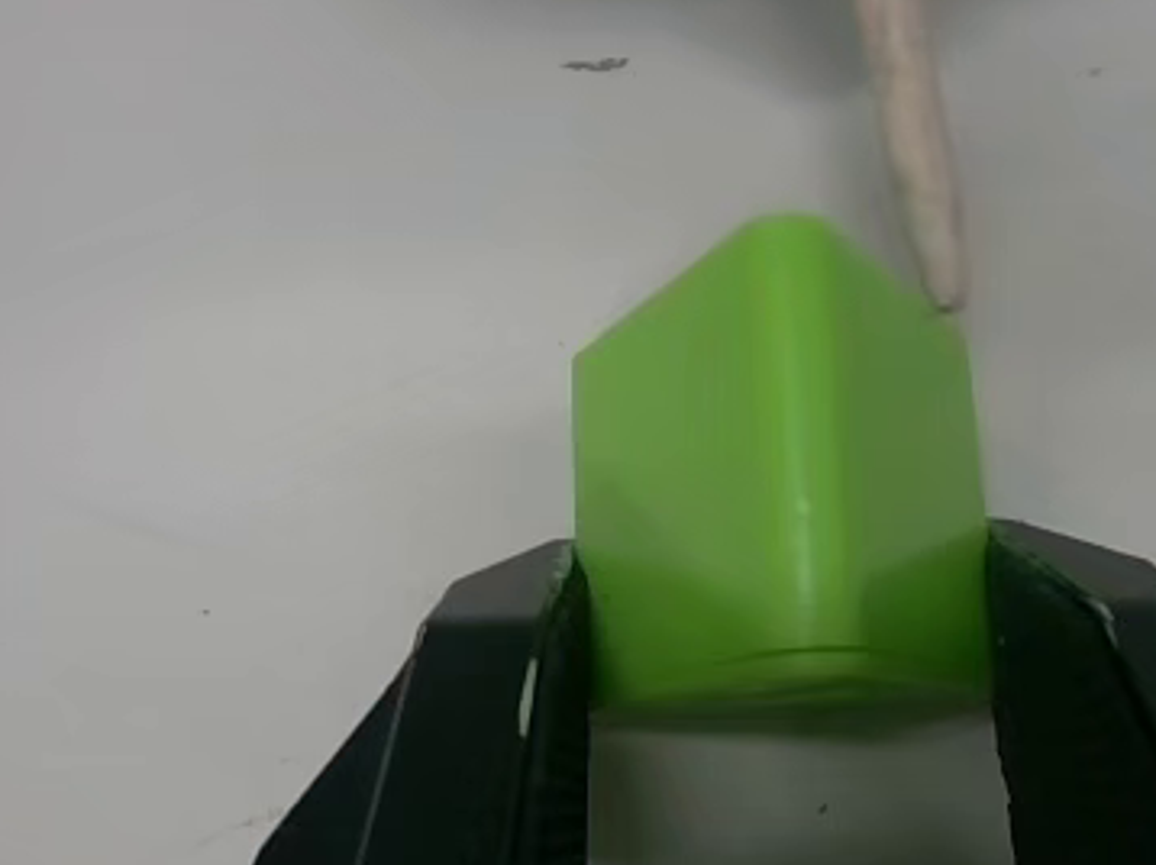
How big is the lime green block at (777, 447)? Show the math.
Real size ≈ 3.3 cm
Edges: (770, 217), (785, 698)
Apparent size = √((785 − 770)² + (698 − 217)²) = 481 px
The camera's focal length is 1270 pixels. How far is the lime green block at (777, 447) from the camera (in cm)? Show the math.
Distance = focal length × real size / apparent size = 1270 × 3.3 / 481 = 8.7 cm
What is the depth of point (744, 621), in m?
0.081
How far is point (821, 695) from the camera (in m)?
0.084
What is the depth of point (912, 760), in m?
0.099
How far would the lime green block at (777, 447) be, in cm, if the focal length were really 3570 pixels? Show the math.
Distance = focal length × real size / apparent size = 3570 × 3.3 / 481 = 24.5 cm
